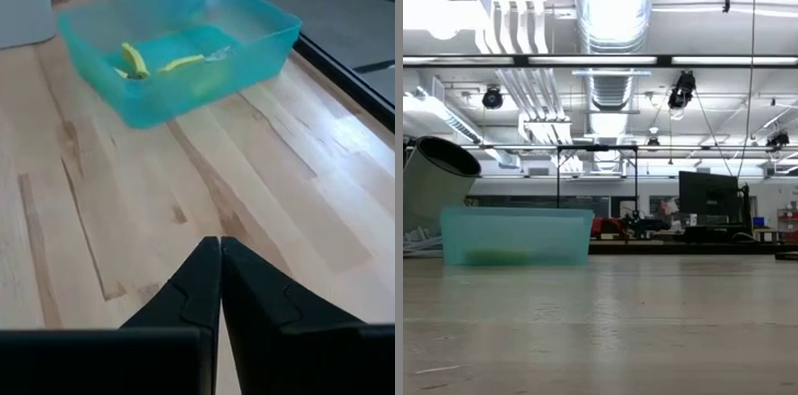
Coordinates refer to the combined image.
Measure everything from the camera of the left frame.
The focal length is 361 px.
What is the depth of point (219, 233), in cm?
31.2
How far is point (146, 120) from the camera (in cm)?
39.2
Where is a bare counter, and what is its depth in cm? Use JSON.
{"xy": [8, 242], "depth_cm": 29.4}
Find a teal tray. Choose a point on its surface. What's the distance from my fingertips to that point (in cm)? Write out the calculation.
Where the fingertips would meet: at (226, 257), depth ≈ 10.9 cm
Teal tray: at (171, 94), depth ≈ 38.7 cm
Forward = object depth − fingertip depth = 38.7 − 10.9 = 27.8 cm
Right of the fingertips ≈ -3.2 cm
Down from the fingertips ≈ -12.9 cm
Total distance = √(forward² + right² + down²) = √(27.8² + (-3.2)² + (-12.9)²) = 30.8 cm
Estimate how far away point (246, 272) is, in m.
0.083
